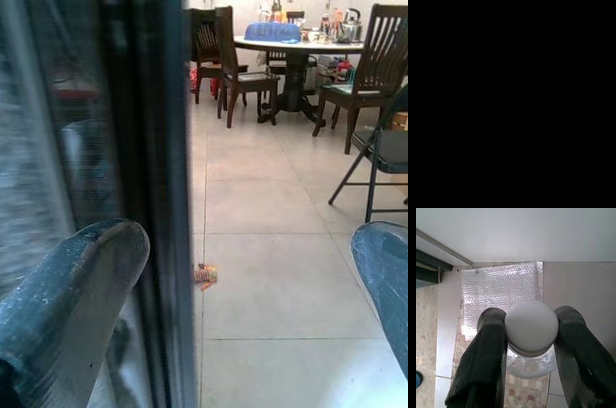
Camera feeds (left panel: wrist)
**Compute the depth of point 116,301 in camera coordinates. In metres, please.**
Roughly 0.082 metres.

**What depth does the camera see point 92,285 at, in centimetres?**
I'd say 6.8 centimetres.

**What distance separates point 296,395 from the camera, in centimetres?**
Roughly 87.0 centimetres from the viewpoint.

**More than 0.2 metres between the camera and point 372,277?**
no

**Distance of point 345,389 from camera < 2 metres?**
yes

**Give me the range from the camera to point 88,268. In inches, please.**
Depth: 2.7 inches.

